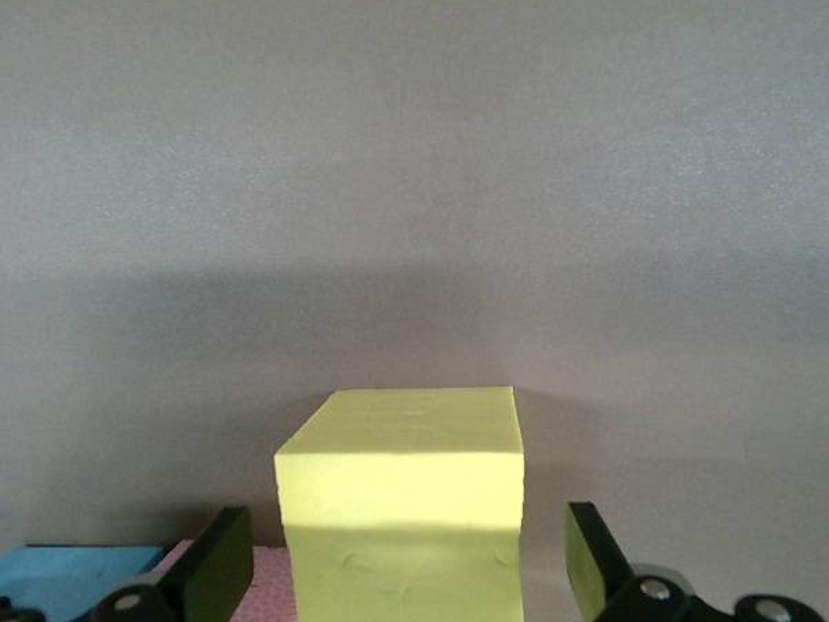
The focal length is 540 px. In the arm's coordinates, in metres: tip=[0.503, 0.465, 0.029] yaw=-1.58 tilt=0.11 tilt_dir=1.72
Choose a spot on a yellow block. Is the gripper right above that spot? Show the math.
Yellow block: pixel (404, 510)
Spot straight below the gripper: (409, 513)
Gap right in the picture ≈ 0.005 m
Gap up in the picture ≈ 0.018 m
Picture right, in the arm's axes = (cos(yaw), sin(yaw)) = (cos(-1.58), sin(-1.58)) = (-0.009, -1.000)
Picture up, in the arm's axes = (-sin(yaw), cos(yaw)) = (1.000, -0.009)
Move = gap right × picture right + gap up × picture up = 0.005 × (-0.009, -1.000) + 0.018 × (1.000, -0.009) = (0.018, -0.005) m
Goal = tip + move = (0.503, 0.465) + (0.018, -0.005) = (0.521, 0.460) m
Length of the move = √(0.018² + (-0.005)²) = 0.019 m
Lined up (within 0.02 m)? 0.019 < 0.02, so yes
